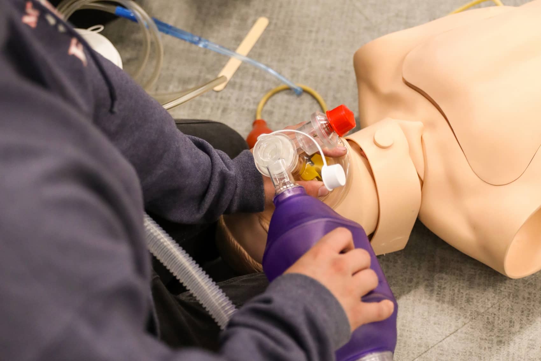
### 30 centimeters of clearance, enough for the medical training equipment at pixel (303, 234)? Reply YES or NO.
YES.

### narrower than 20 centimeters, the clear face mask? Reply YES or NO.
YES.

### Guess the length of the clear face mask. In centimetres, please. A rough figure will do.
12 centimeters.

### How far off is the clear face mask from whoever took this picture? In centimetres, please. A rough figure will do.
73 centimeters.

### In this picture, how far from the camera is the medical training equipment at pixel (303, 234)? In centimetres, please. A rough figure will do.
62 centimeters.

